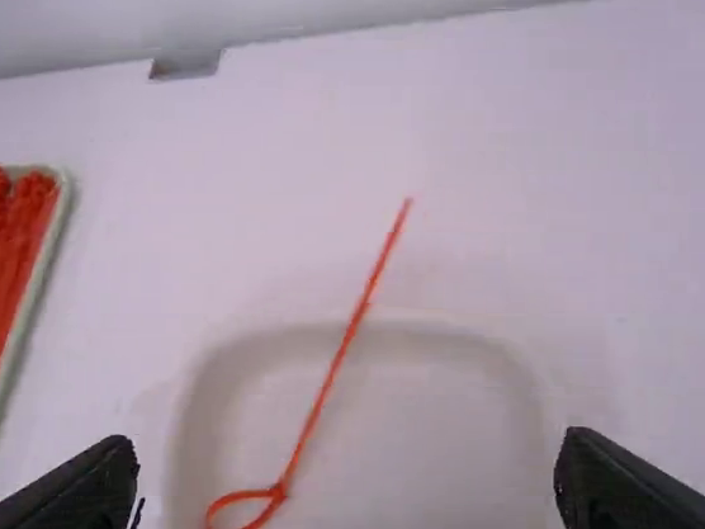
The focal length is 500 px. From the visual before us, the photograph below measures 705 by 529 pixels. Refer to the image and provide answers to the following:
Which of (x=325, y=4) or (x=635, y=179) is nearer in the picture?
(x=635, y=179)

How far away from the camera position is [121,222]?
0.37 m

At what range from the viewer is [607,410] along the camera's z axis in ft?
0.83

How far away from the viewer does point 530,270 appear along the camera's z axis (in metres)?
0.30

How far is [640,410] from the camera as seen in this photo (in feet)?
0.82

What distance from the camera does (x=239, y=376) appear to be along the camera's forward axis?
0.925 feet

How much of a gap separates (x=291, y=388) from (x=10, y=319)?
0.21m

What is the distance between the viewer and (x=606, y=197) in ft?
1.01

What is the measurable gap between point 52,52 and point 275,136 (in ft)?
0.87

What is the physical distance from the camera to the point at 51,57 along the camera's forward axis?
475mm

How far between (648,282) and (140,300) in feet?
1.04

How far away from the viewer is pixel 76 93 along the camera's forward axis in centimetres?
44.7

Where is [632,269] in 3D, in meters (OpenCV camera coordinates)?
(0.160, 0.003, 0.285)

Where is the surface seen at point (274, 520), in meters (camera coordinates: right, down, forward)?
(-0.041, 0.134, 0.255)

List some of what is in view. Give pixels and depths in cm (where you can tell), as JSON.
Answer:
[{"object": "looped tie", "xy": [322, 390]}, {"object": "bowl", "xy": [496, 374], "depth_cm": 25.9}]

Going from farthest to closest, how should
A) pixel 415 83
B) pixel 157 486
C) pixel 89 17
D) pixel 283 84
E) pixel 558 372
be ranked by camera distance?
1. pixel 89 17
2. pixel 283 84
3. pixel 415 83
4. pixel 558 372
5. pixel 157 486

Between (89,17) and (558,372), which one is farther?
(89,17)

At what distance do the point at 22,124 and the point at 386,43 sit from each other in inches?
12.95
